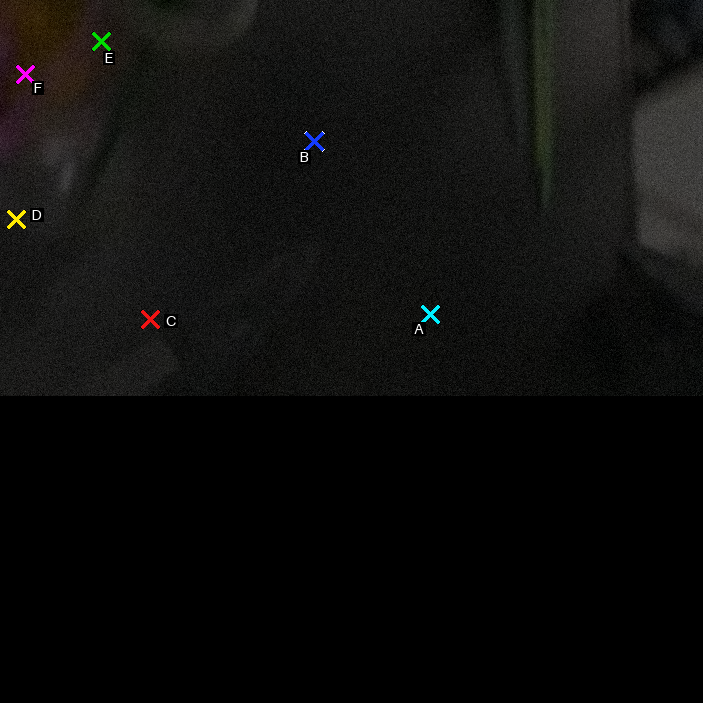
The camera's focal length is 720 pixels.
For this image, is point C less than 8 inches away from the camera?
no
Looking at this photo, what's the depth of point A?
around 15.3 inches
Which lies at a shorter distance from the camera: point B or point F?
point F
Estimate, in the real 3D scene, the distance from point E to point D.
around 4.9 inches
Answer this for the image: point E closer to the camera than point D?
yes
